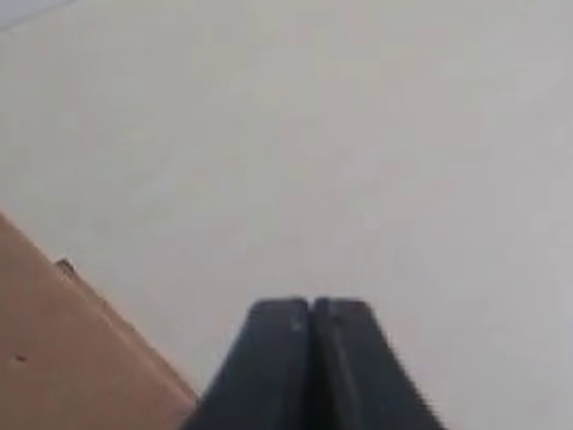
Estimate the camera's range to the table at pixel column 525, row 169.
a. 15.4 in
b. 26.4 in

b

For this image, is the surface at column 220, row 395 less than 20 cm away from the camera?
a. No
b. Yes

b

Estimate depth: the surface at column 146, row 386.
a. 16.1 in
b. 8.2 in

a

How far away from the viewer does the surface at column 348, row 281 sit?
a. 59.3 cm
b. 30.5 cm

a

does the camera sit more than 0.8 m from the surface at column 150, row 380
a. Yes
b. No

b

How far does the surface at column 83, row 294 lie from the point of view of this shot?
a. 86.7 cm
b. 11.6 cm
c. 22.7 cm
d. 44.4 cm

d

